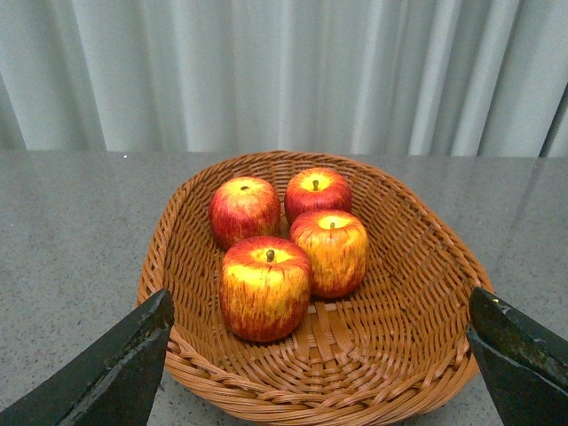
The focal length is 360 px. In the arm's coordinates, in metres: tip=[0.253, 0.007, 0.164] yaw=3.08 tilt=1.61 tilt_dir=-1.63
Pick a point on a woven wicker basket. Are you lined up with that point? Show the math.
Woven wicker basket: pixel (417, 266)
Where the gripper would land if lowered straight down: below the picture
Error right in the picture ≈ 0.106 m
Error up in the picture ≈ 0.165 m
Picture right, in the arm's axes = (cos(yaw), sin(yaw)) = (cos(3.08), sin(3.08)) = (-0.998, 0.062)
Picture up, in the arm's axes = (-sin(yaw), cos(yaw)) = (-0.062, -0.998)
Move = error right · picture right + error up · picture up = 0.106 · (-0.998, 0.062) + 0.165 · (-0.062, -0.998) = (-0.116, -0.158) m
Goal = tip + move = (0.253, 0.007) + (-0.116, -0.158) = (0.137, -0.151) m
Distance to move = √((-0.116)² + (-0.158)²) = 0.196 m
Lined up (within 0.02 m)? 0.196 ≥ 0.02, so no
